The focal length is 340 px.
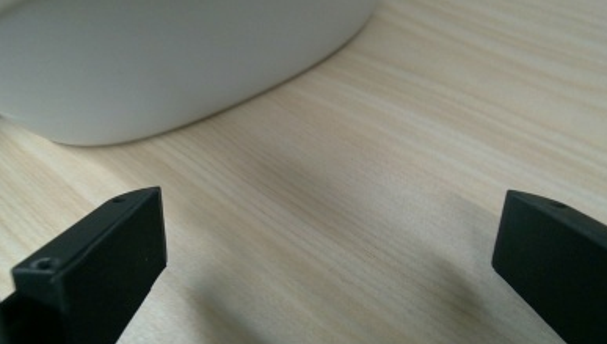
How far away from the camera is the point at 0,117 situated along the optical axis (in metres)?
0.148

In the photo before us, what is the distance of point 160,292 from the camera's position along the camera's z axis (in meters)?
0.111

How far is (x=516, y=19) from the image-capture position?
165mm

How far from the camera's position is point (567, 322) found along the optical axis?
7.0 centimetres

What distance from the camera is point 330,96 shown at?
0.147m

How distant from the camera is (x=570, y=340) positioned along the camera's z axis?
0.070 m

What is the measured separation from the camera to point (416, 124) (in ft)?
0.456

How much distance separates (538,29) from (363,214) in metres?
0.127

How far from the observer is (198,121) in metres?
0.143

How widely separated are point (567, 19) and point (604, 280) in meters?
0.153

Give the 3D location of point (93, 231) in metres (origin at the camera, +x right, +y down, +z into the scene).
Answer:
(-0.039, 0.011, 0.062)

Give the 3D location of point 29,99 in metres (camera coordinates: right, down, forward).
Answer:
(-0.088, -0.023, 0.106)

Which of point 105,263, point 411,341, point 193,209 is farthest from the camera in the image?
point 193,209

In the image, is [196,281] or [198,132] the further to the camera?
[198,132]

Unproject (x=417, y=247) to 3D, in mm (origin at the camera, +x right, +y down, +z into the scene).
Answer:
(39, 26, 116)

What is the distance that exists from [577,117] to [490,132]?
36 millimetres

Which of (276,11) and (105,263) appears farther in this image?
(276,11)

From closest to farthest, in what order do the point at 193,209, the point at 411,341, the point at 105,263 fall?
the point at 105,263 → the point at 411,341 → the point at 193,209

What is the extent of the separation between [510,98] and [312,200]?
0.309ft

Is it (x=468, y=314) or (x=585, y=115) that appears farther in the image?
(x=585, y=115)

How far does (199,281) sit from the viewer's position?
112 millimetres

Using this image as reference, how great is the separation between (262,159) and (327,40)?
0.060 metres

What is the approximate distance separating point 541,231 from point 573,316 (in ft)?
0.056
